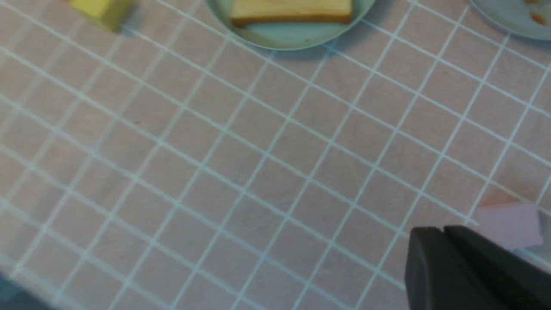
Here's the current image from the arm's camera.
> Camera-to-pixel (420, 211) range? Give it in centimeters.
Approximately 36.1cm.
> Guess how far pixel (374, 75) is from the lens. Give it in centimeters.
Approximately 38.3cm.
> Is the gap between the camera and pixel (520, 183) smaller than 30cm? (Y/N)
N.
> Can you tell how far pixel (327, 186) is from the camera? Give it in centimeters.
Approximately 36.7cm.
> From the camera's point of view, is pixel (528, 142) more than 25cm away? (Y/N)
Y.
